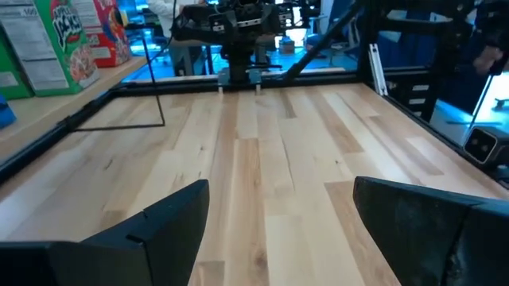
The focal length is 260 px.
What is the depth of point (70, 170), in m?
0.426
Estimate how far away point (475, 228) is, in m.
0.055
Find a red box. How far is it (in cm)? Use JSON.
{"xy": [106, 48], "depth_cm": 39.3}
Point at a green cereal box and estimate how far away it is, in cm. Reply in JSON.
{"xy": [41, 24], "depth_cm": 25.5}
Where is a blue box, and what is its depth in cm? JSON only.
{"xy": [8, 117], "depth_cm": 22.2}
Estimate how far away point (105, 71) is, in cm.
38.8
